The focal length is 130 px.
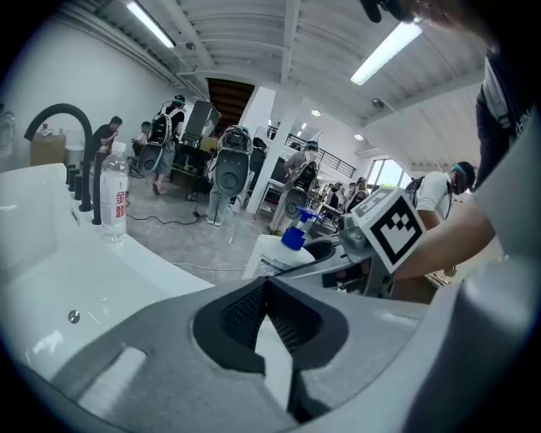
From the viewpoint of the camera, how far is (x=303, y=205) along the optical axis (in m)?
1.870

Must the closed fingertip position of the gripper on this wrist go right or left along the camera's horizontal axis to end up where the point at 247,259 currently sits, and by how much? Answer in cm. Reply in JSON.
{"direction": "left", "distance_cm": 22.2}

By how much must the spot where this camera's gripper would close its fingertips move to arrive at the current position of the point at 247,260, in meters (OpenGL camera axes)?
(-0.220, -0.419, -1.162)

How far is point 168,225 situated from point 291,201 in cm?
160.7

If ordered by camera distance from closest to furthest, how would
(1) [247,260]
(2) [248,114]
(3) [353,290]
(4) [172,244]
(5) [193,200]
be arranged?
(3) [353,290]
(4) [172,244]
(1) [247,260]
(5) [193,200]
(2) [248,114]

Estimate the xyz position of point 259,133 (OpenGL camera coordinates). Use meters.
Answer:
(-0.235, 2.490, -3.512)

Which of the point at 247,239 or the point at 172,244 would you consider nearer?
the point at 172,244

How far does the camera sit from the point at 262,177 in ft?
7.843

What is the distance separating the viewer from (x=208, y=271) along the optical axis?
92.5 cm

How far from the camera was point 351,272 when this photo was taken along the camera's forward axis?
5.08 inches

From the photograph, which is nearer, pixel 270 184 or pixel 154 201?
pixel 154 201

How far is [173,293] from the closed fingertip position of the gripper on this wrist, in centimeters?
24.4

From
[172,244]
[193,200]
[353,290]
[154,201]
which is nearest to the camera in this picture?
[353,290]

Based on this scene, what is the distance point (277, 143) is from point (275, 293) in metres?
2.575

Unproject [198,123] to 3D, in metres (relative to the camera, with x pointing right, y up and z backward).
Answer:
(-1.590, 2.102, -2.344)

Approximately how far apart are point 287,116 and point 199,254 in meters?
2.677

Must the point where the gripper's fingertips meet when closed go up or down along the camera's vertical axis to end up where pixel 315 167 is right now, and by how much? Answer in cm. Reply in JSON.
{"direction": "up", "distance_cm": 71.6}

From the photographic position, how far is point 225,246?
4.342 feet

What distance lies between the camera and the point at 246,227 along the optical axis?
1.941 meters

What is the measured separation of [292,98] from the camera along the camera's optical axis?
195.2cm

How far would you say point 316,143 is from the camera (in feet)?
5.877

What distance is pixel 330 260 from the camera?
145 mm

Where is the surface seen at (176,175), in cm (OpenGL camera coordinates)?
(-201.6, 86.4, -240.5)

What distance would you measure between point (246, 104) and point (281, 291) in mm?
4013

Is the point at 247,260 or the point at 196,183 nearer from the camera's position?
the point at 247,260

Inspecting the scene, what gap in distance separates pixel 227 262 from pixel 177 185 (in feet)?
7.312

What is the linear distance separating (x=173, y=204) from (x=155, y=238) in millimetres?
850
